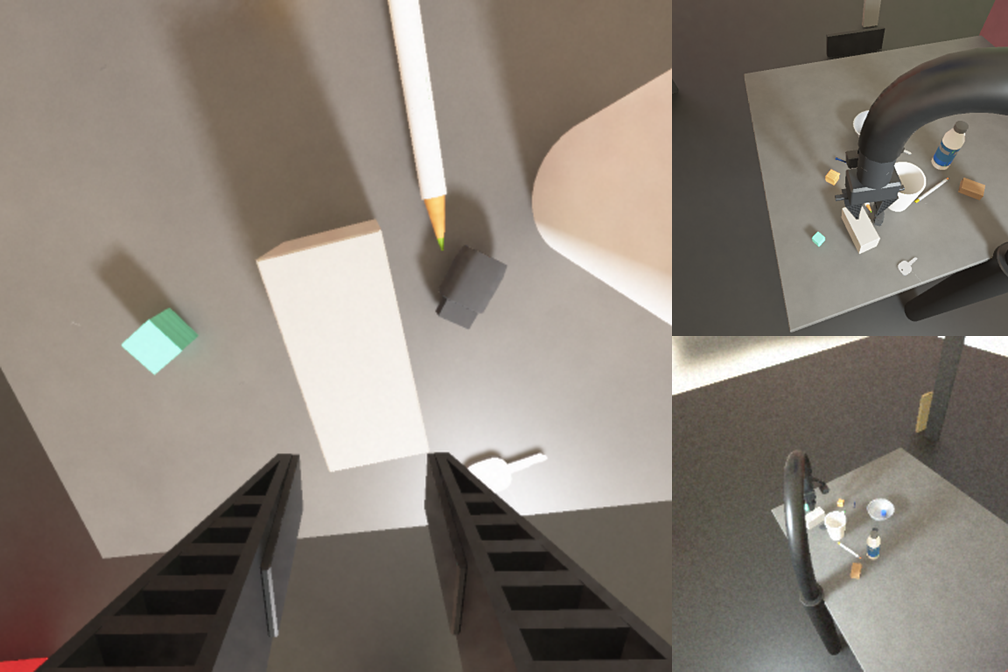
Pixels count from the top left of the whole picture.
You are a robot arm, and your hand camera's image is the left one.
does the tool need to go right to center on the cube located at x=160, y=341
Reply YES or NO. NO.
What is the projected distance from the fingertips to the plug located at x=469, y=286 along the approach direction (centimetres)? Approx. 8.5 cm.
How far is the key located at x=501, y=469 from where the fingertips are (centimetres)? Approx. 15.5 cm.
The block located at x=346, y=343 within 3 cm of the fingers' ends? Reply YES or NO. NO.
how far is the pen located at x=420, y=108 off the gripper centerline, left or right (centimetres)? Right by 2.3 cm.
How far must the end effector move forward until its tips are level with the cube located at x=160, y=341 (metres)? Approx. 0.084 m.
